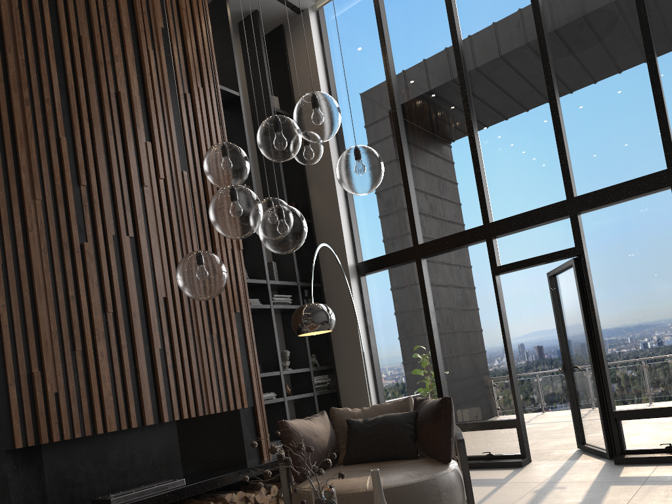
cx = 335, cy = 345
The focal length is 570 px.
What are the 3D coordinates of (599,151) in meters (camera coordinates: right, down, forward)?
(2.48, -1.83, 5.41)

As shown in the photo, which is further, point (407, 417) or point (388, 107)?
point (388, 107)

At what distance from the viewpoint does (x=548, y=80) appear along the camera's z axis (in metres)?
5.56

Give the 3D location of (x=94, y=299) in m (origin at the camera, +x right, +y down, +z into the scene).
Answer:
(-1.91, -0.36, 4.54)

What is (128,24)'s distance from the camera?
5.25m

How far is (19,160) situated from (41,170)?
17 cm

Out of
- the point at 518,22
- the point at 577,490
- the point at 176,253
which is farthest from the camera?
the point at 518,22

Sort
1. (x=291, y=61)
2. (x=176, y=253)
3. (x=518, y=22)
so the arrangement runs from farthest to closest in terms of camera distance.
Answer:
(x=291, y=61) → (x=518, y=22) → (x=176, y=253)

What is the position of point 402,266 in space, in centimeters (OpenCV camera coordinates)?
(79, -94, 677)

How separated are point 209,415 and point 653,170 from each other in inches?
184

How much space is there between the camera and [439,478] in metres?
4.07

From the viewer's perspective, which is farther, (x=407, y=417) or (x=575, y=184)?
(x=575, y=184)

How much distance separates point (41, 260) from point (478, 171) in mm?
4266

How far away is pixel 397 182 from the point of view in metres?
6.76

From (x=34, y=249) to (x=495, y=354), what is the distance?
4428 mm

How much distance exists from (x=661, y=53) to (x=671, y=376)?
2857mm

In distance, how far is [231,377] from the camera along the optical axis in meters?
5.57

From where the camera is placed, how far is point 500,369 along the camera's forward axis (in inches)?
240

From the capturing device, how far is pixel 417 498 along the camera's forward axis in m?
3.93

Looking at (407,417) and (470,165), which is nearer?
(407,417)

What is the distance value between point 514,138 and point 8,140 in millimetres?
4599

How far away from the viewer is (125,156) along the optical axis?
501cm

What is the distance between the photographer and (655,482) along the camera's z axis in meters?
4.38
